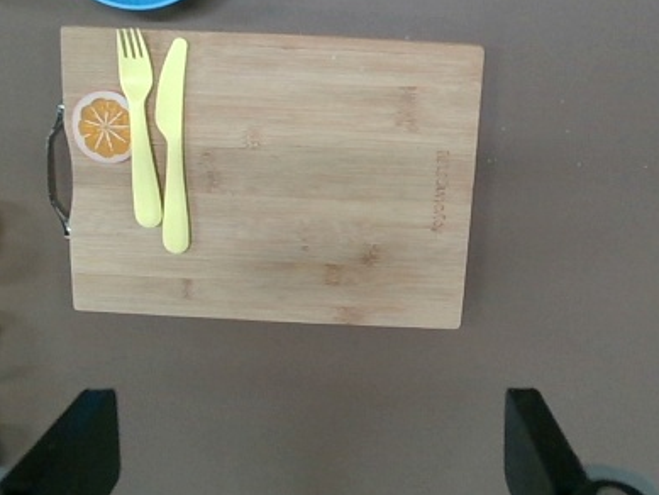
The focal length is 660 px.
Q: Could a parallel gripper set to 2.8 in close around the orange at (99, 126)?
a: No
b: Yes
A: b
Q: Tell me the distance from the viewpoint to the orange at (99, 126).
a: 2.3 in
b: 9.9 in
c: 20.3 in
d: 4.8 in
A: c
